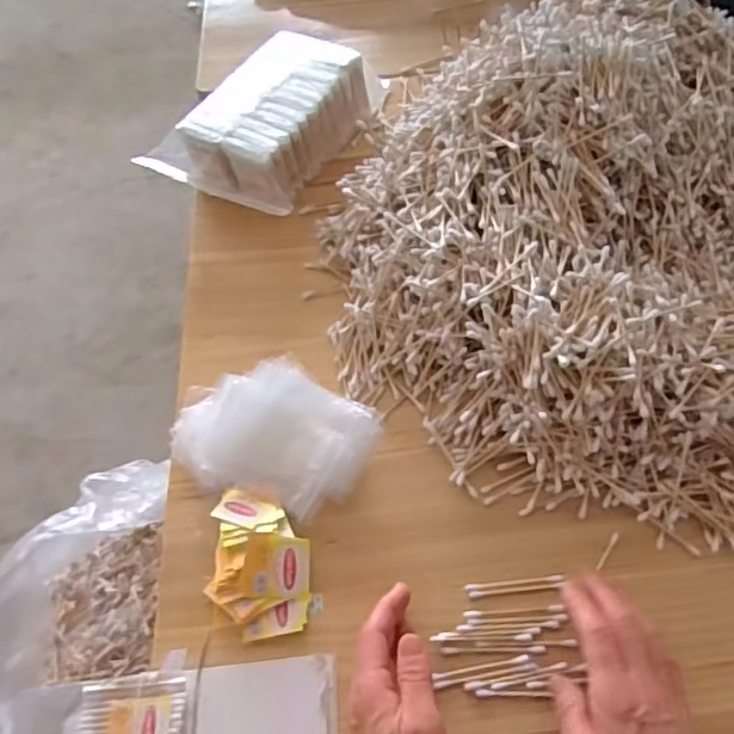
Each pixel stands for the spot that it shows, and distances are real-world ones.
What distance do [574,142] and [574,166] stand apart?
0.02 metres

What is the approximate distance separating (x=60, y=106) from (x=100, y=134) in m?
0.15

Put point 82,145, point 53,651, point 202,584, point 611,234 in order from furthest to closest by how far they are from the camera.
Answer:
point 82,145 > point 53,651 > point 611,234 > point 202,584

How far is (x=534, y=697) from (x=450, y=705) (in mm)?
54

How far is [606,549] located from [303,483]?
0.22 m

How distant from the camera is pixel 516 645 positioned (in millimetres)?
469

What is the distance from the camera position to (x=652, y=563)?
0.49 metres

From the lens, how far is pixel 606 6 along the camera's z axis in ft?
2.11

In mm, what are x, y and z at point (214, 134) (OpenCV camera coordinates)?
(-144, -221, 662)

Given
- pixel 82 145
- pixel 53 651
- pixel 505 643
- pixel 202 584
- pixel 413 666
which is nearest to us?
pixel 413 666

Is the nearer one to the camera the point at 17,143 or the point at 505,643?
the point at 505,643

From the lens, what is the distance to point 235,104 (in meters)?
0.68

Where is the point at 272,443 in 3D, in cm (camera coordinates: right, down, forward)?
(-7.1, 5.8, 53.5)

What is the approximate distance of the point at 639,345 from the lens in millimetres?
482

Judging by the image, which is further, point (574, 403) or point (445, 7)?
point (445, 7)

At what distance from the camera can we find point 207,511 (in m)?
0.54

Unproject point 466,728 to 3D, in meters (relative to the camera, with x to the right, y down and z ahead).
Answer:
(0.063, 0.227, 0.445)

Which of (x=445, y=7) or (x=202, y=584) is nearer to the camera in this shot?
(x=202, y=584)

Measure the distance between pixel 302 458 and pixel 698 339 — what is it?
301mm

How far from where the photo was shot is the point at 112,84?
5.258 feet

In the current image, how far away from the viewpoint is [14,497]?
1112 millimetres

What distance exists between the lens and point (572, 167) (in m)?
0.55

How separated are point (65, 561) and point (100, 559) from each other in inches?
1.67
